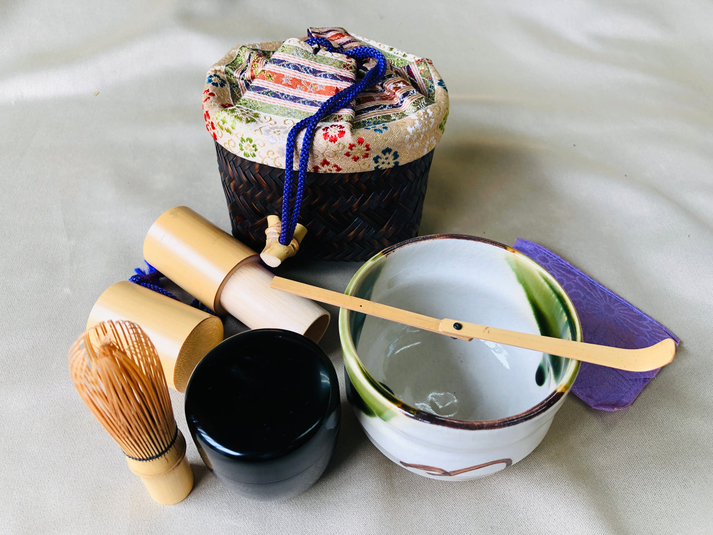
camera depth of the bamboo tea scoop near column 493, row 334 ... 0.339 m.
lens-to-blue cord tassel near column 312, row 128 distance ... 0.389 m.
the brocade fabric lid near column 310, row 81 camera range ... 0.416 m.
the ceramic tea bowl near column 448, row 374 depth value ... 0.398 m.
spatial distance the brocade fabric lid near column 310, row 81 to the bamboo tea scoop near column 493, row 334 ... 0.165 m.
